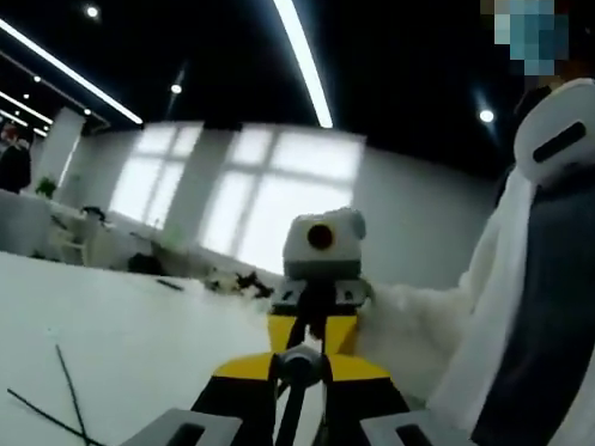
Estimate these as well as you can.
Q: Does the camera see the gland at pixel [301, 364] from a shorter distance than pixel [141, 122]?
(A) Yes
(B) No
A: (A) Yes
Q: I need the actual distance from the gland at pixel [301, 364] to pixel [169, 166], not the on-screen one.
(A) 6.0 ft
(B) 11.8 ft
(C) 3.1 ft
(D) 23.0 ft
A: (B) 11.8 ft
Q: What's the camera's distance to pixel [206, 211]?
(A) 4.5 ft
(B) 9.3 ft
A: (B) 9.3 ft
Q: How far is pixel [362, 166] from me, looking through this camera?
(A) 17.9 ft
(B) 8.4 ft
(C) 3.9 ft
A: (B) 8.4 ft
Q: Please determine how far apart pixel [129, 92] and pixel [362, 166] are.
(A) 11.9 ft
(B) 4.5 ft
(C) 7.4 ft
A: (A) 11.9 ft
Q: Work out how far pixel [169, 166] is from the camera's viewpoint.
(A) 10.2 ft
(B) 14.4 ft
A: (A) 10.2 ft
